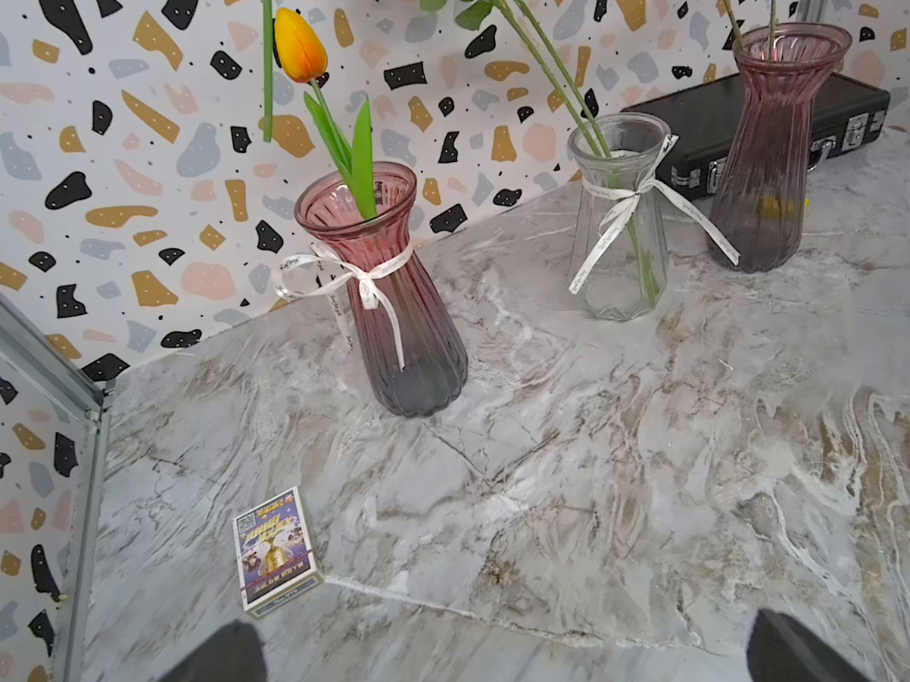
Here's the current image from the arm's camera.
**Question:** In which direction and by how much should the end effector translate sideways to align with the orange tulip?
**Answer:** 0.135m left.

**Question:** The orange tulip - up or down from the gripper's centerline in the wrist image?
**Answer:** Up.

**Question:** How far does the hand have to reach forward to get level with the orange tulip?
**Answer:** 0.320m.

